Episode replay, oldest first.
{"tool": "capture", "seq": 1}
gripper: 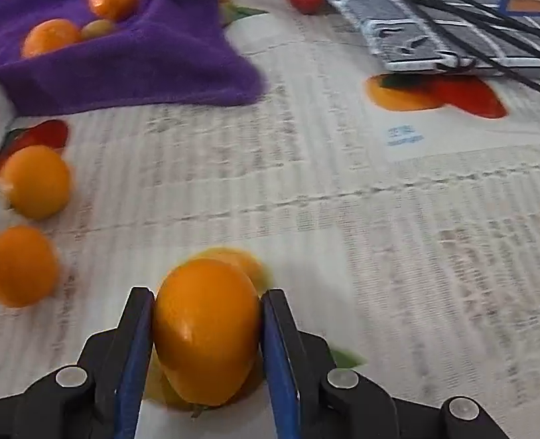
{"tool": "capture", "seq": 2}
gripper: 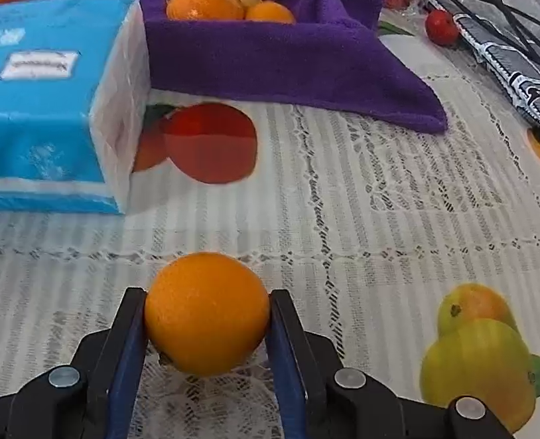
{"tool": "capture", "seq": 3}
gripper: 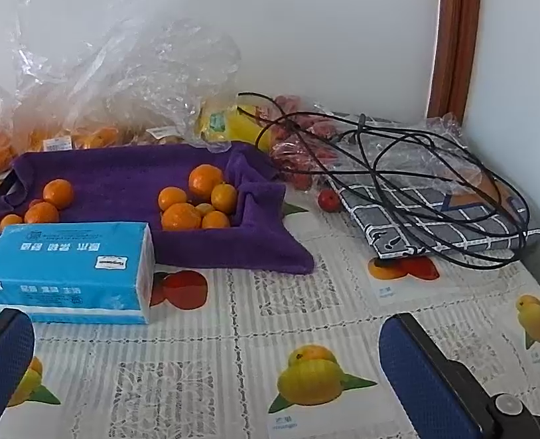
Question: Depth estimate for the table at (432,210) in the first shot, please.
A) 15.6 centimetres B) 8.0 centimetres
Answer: A) 15.6 centimetres

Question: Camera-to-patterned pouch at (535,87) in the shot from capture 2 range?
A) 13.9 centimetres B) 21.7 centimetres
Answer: B) 21.7 centimetres

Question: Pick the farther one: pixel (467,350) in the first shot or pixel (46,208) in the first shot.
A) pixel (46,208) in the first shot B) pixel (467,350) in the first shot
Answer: A) pixel (46,208) in the first shot

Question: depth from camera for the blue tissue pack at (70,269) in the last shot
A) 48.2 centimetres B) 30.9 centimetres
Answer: B) 30.9 centimetres

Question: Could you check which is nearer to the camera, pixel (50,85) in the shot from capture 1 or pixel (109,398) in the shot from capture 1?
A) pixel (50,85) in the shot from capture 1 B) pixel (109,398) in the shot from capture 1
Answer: B) pixel (109,398) in the shot from capture 1

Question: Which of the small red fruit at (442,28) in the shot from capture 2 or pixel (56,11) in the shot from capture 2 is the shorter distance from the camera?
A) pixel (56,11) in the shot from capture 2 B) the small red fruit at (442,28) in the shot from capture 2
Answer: A) pixel (56,11) in the shot from capture 2

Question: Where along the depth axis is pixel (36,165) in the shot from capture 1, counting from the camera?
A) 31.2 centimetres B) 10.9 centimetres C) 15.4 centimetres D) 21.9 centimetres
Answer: C) 15.4 centimetres

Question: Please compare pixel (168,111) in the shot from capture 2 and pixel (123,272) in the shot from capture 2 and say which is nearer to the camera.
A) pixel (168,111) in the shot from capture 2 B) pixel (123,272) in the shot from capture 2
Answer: B) pixel (123,272) in the shot from capture 2

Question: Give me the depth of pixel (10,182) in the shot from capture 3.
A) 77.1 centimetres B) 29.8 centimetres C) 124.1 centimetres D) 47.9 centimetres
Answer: D) 47.9 centimetres

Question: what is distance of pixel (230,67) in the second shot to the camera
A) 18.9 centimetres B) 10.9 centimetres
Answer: A) 18.9 centimetres

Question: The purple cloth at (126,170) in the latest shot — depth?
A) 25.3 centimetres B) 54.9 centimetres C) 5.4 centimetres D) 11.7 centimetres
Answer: B) 54.9 centimetres

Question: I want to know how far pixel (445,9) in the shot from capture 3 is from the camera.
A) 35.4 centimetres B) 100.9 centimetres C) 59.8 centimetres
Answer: C) 59.8 centimetres

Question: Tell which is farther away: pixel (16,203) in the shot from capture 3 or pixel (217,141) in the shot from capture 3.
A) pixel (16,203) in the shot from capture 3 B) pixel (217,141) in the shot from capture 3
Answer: B) pixel (217,141) in the shot from capture 3

